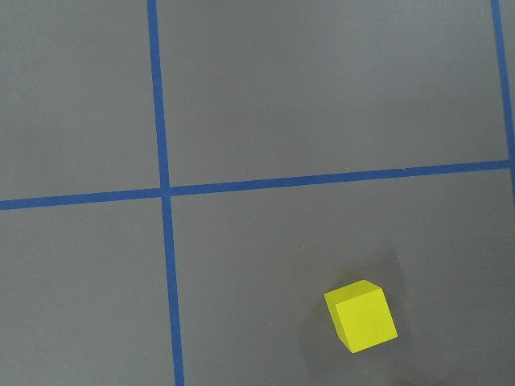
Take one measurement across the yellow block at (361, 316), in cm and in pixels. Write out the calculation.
Actual span ~ 6.3 cm
Endpoints: (350, 285), (371, 345)
Span in the image = sqrt((371 - 350)**2 + (345 - 285)**2) = 64 px
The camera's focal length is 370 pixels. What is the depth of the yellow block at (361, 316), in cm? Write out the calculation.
Distance = focal length * actual span / span in the image = 370 * 6.3 / 64 = 36.4 cm
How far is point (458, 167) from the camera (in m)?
0.428
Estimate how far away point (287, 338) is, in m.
0.408
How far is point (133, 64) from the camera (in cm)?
40.9
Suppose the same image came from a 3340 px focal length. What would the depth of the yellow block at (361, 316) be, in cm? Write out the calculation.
Distance = focal length * actual span / span in the image = 3340 * 6.3 / 64 = 328.8 cm
